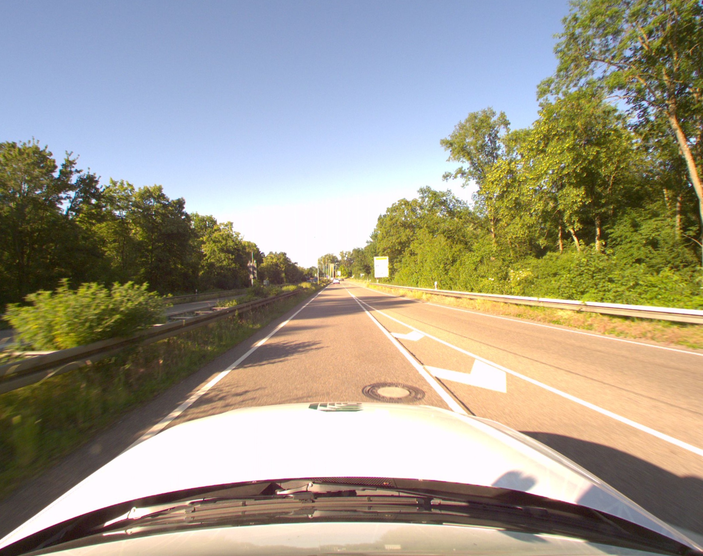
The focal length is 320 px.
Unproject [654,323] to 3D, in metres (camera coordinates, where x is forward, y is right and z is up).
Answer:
(8.82, 7.69, -1.14)

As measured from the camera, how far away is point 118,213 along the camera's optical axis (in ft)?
112

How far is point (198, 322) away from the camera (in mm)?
7987

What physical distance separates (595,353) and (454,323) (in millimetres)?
4708

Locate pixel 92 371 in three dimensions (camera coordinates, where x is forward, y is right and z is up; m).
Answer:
(4.33, -3.65, -1.31)

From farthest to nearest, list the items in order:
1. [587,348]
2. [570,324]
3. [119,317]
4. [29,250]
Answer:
[29,250], [570,324], [587,348], [119,317]

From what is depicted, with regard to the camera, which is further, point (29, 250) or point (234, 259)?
point (234, 259)

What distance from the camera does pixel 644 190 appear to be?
42.3 meters

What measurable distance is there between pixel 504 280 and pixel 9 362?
23.6 m

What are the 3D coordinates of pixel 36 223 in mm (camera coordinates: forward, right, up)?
(26294, -27282, 4611)

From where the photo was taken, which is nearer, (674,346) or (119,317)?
(119,317)

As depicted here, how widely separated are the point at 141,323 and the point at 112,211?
37.9 meters

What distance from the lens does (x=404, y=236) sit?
47.1 metres

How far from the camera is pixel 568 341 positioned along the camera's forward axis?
8217 millimetres

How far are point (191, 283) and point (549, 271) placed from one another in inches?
1512

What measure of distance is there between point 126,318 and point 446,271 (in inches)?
1024

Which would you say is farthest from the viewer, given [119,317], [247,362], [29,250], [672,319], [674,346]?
[29,250]

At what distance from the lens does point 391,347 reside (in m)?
7.46

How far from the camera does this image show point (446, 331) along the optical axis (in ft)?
32.1

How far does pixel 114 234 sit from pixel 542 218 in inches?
1767

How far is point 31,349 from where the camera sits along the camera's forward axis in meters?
4.09

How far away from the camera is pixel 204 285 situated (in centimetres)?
4492

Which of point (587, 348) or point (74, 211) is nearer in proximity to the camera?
point (587, 348)
